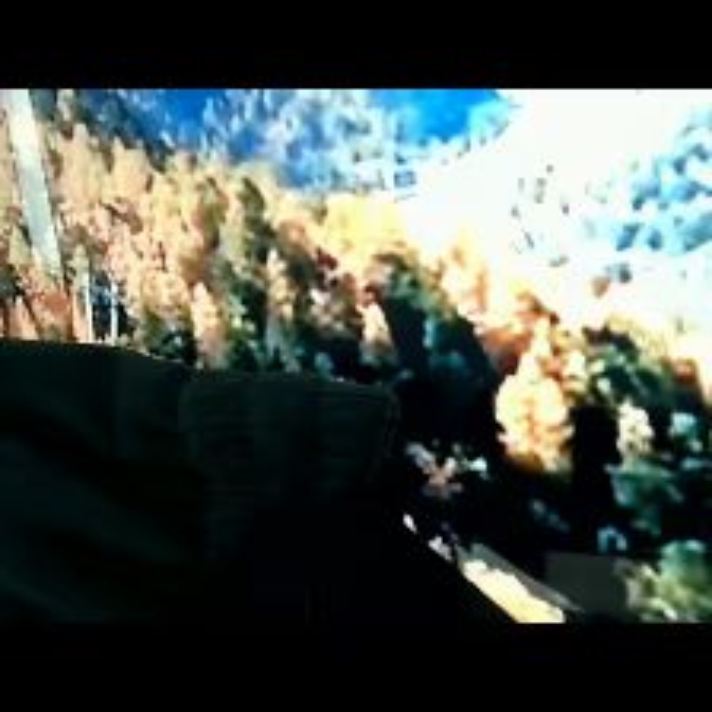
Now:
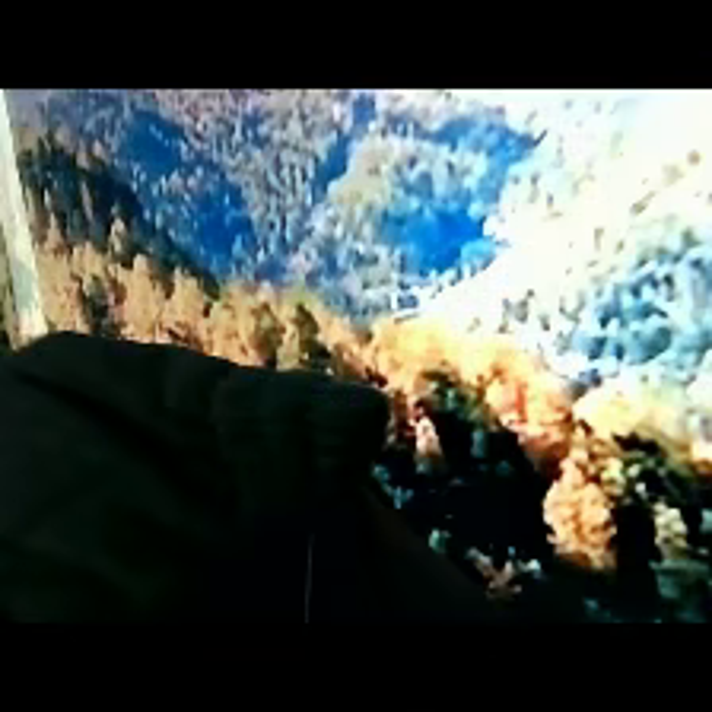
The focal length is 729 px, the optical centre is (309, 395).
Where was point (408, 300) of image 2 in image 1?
[405, 176]
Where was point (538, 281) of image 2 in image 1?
[567, 154]
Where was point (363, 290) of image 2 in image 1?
[353, 165]
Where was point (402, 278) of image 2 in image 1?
[398, 149]
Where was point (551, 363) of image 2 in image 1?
[575, 257]
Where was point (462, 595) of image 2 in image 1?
on the gripper
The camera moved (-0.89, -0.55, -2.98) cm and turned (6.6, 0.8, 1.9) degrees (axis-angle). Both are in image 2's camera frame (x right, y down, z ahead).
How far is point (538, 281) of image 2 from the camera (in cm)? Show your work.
Same point in image 1: (567, 154)
Lens distortion: small
Corrected for the turn = (567, 154) rotated by (-6.6, -0.8, -1.9) degrees = (541, 237)
Disparity in y = 237 - 281 = -44 px
Pixels from centre = 237 - 395 = -158 px
Depth = (focal length × move down - pixels from centre × move ahead) / disparity = (729 × (-0.55) - (-158) × (-2.98)) / (-44) = (-400.95 - 470.84) / (-44) = -871.79 / (-44) = 19.8 cm
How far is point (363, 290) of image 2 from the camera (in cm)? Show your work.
Same point in image 1: (353, 165)
Lens distortion: small
Corrected for the turn = (353, 165) rotated by (-6.6, -0.8, -1.9) degrees = (336, 253)
Disparity in y = 253 - 290 = -37 px
Pixels from centre = 253 - 395 = -142 px
Depth = (focal length × move down - pixels from centre × move ahead) / disparity = (729 × (-0.55) - (-142) × (-2.98)) / (-37) = (-400.95 - 423.16) / (-37) = -824.11 / (-37) = 22.3 cm
